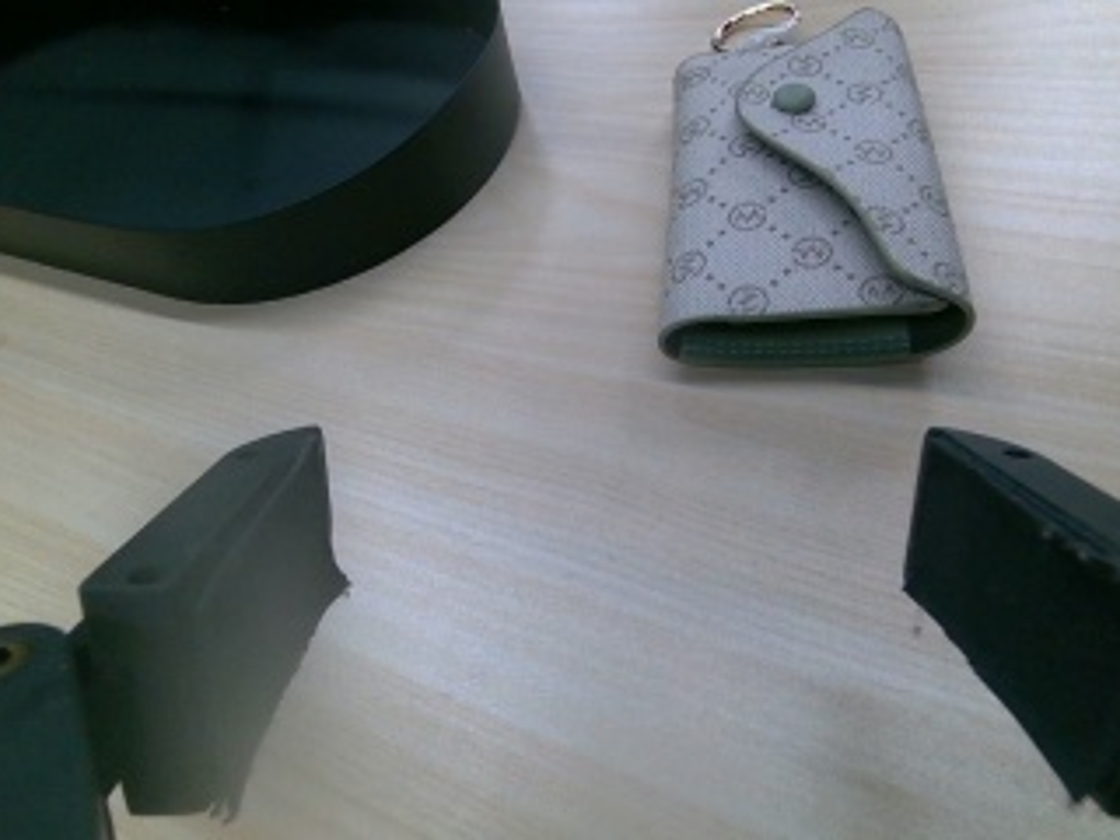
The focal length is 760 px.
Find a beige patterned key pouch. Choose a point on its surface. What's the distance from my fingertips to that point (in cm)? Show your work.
Where the fingertips would meet: pixel (611, 463), depth ≈ 11.2 cm
Beige patterned key pouch: pixel (813, 250), depth ≈ 16.7 cm
Ahead = object depth - fingertip depth = 16.7 - 11.2 = 5.5 cm
Right of the fingertips ≈ 4.9 cm
Down from the fingertips ≈ -4.4 cm
Total distance = √(ahead² + right² + down²) = √(5.5² + 4.9² + (-4.4)²) = 8.6 cm
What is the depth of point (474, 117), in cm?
22.1
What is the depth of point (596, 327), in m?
0.19
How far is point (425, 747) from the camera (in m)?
0.14
